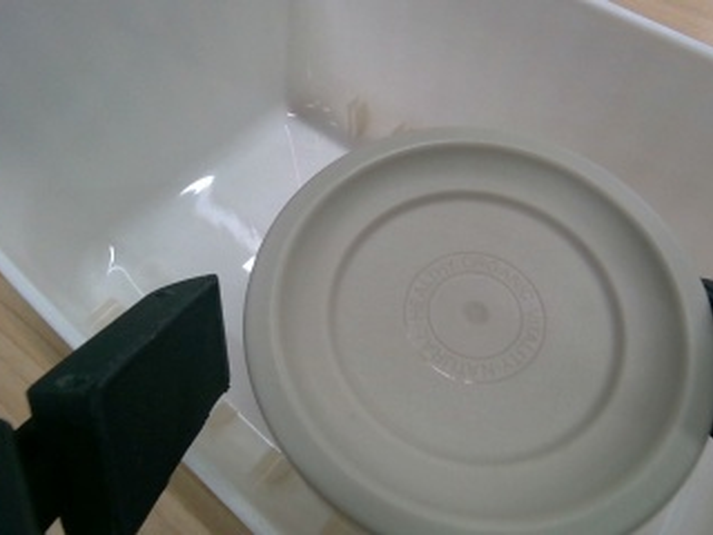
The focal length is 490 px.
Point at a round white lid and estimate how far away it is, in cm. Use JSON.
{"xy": [484, 346], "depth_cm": 8.6}
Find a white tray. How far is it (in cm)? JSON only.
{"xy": [152, 114], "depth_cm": 17.1}
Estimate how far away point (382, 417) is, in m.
0.08
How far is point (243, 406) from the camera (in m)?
0.16
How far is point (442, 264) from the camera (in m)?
0.09
